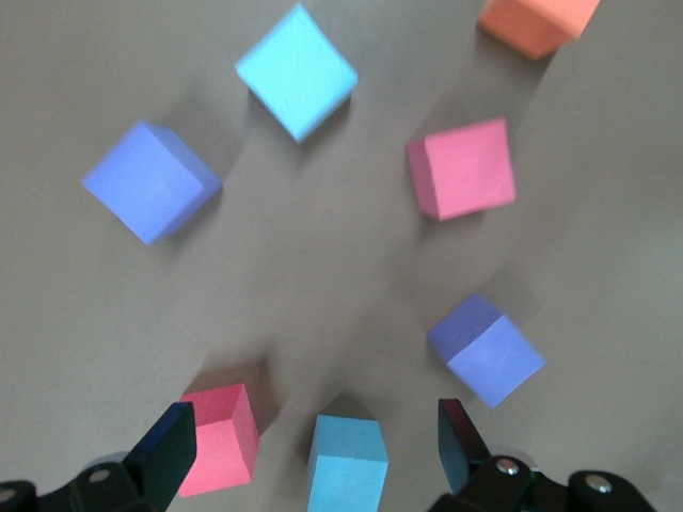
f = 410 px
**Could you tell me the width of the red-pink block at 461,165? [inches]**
3.0 in

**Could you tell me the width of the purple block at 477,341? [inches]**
3.2 in

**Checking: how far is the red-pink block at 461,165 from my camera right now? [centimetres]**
29.6 cm

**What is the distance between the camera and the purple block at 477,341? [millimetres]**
329 mm

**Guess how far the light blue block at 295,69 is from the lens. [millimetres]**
273 mm

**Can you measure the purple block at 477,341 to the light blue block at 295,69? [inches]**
9.6 in

